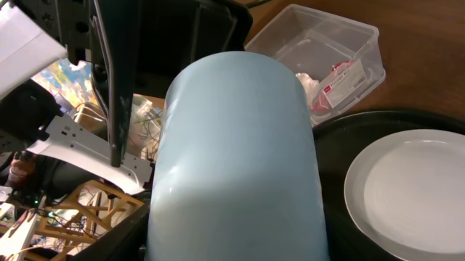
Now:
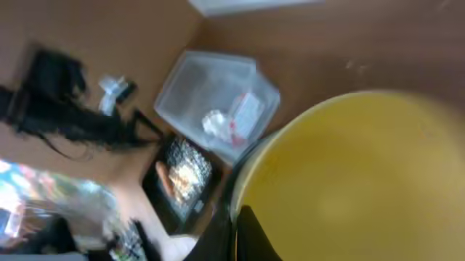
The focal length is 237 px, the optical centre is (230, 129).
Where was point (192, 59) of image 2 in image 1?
[294, 12]
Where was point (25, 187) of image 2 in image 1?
[88, 90]
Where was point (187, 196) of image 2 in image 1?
hidden
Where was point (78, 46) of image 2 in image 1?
out of view
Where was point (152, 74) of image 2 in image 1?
hidden
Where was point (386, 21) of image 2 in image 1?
out of view
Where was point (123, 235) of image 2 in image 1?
hidden
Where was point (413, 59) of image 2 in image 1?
out of view
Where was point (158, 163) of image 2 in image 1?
hidden
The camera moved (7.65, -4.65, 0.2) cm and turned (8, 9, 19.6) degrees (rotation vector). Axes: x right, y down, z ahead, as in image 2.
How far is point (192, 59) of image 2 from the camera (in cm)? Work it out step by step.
Match in image 1: (294, 12)
Lens distortion: small
Without the rotation = (294, 12) rotated by (-8, -9, -19.6) degrees = (219, 45)
Shift in x = 219 − 192 = 27 px
Pixels from centre = 219 − 230 = -11 px
Depth = (focal length × move right − pixels from centre × move ahead) / shift = (237 × 7.65 − (-11) × 0.2) / 27 = (1813.05 − (-2.2)) / 27 = 1815.25 / 27 = 67.2 cm
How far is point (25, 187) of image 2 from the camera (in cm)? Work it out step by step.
Match in image 1: (88, 90)
Lens distortion: small
Without the rotation = (88, 90) rotated by (-8, -9, -19.6) degrees = (32, 183)
Shift in x = 32 − 25 = 7 px, too small to triangulate
Depth ≈ 224.9 cm
